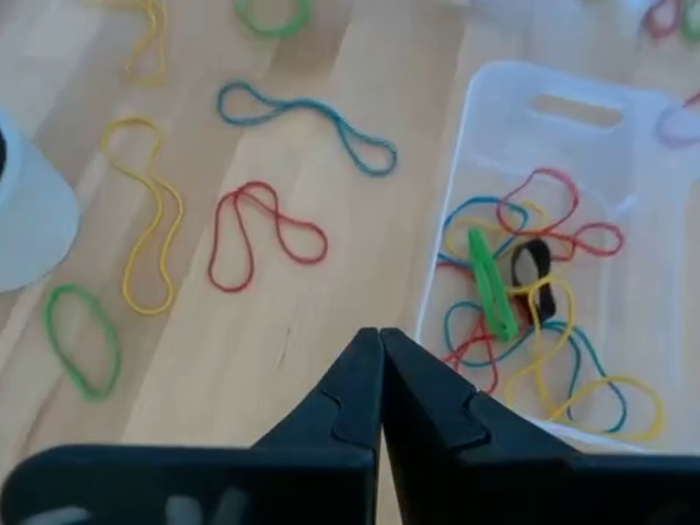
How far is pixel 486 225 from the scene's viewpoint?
12.83 inches

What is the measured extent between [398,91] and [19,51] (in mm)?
292

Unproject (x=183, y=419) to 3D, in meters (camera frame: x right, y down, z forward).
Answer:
(-0.096, 0.090, 0.264)

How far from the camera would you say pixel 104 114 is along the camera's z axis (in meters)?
0.332

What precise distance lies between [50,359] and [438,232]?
0.253 metres

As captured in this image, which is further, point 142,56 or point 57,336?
point 142,56

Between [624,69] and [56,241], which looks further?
[624,69]

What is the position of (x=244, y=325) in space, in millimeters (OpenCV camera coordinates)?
(-65, 39, 287)

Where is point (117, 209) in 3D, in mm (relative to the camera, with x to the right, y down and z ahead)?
(-156, -36, 306)

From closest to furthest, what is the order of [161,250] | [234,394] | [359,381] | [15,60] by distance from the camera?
[359,381]
[234,394]
[161,250]
[15,60]

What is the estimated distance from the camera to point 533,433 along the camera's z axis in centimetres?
6.2

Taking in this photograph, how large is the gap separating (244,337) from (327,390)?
0.221 meters

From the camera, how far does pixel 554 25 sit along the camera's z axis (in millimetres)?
406

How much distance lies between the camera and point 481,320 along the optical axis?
0.298m

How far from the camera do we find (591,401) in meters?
0.289

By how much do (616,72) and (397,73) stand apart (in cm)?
17.9

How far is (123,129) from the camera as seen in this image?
0.329 metres

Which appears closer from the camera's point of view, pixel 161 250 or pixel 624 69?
pixel 161 250

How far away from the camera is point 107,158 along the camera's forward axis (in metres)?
0.319

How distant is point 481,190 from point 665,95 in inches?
7.26

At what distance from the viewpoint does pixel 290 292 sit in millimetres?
298

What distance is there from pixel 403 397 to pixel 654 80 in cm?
42.6

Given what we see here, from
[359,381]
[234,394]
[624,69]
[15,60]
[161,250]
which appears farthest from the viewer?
[624,69]
